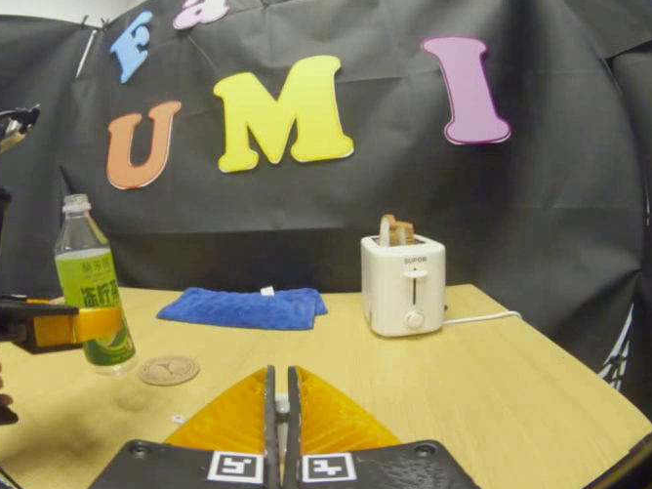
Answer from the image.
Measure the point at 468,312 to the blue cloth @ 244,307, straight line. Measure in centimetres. about 44.9 centimeters
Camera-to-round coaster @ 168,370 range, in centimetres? about 35.5 centimeters
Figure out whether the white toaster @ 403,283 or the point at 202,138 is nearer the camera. the white toaster @ 403,283
